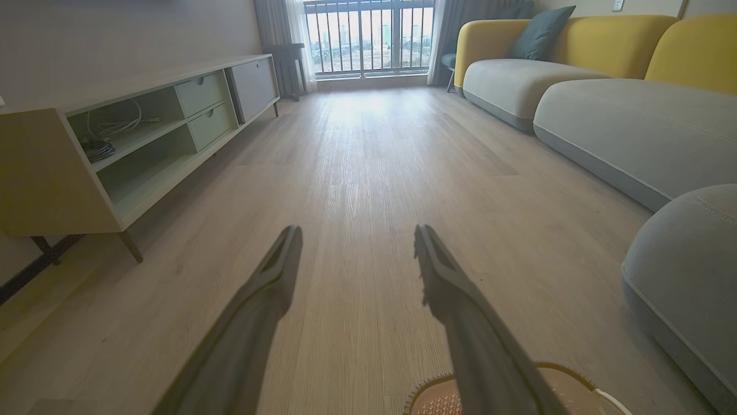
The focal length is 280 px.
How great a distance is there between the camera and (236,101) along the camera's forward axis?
1.673 meters

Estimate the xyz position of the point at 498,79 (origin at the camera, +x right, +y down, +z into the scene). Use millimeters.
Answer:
(959, -868, 2009)

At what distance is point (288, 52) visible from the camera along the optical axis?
314.6 centimetres

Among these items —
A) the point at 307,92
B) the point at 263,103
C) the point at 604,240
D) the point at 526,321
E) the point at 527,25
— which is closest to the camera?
the point at 526,321

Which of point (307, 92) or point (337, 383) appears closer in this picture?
point (337, 383)

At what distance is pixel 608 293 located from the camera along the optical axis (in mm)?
720

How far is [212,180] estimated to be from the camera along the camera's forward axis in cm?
150.7

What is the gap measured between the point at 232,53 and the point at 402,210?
2.244 m

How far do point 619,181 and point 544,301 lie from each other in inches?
30.19

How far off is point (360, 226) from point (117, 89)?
0.972 meters

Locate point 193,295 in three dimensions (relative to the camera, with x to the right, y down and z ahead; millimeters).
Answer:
(-504, 282, 817)

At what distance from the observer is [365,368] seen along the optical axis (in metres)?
0.607

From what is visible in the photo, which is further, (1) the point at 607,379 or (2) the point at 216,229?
(2) the point at 216,229

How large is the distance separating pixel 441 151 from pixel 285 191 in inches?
35.83

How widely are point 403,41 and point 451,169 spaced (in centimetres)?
287.3

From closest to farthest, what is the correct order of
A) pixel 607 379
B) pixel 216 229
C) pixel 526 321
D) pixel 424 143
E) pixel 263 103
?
pixel 607 379 → pixel 526 321 → pixel 216 229 → pixel 424 143 → pixel 263 103

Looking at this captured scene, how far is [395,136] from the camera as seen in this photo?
1931 millimetres

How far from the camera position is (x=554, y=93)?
145.5 centimetres

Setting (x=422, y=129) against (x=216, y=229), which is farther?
(x=422, y=129)

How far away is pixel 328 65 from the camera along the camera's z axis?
3659mm

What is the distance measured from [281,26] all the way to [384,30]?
126.6 centimetres

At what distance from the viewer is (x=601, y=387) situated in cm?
53.1

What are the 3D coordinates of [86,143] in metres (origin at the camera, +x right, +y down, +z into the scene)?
(-0.933, -0.188, 0.906)
